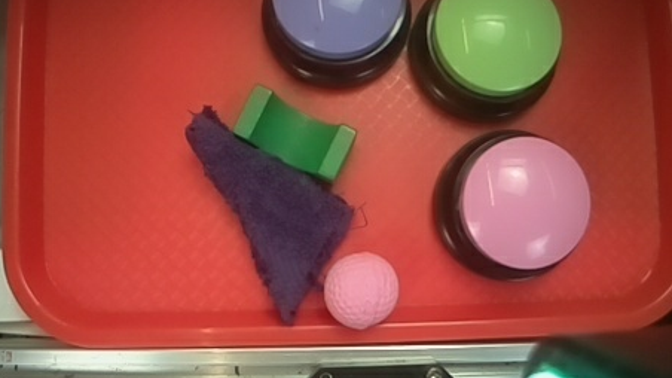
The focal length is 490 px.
If one were laid flat on top of the other, which could end up completely hidden from above, the light green button at (x=492, y=36) or the pink dimpled ball?
A) the light green button
B) the pink dimpled ball
Answer: B) the pink dimpled ball
From the camera's angle, does the pink button at (x=524, y=204) head right if it's pushed away from the small green block at (x=293, y=131)?
A) no
B) yes
Answer: B) yes
If you removed whichever of the light green button at (x=492, y=36) or the purple button at (x=339, y=2) is further left in the image, which would remain?
A) the light green button
B) the purple button
Answer: A) the light green button
Drag the light green button at (x=492, y=36) horizontally toward the nearest side edge of the frame. Which of its sides is at the back, left or right?
A) right
B) left
Answer: B) left
Should a gripper that must stay clear of the pink button at (x=524, y=204) avoid moving left from the pink dimpled ball, as seen by the camera?
A) no
B) yes
Answer: A) no
Sorting the purple button at (x=339, y=2) and the pink dimpled ball by pixel row counted from the top, largest first, which ends up first in the list: the purple button at (x=339, y=2) or the pink dimpled ball?
A) the purple button
B) the pink dimpled ball
Answer: B) the pink dimpled ball
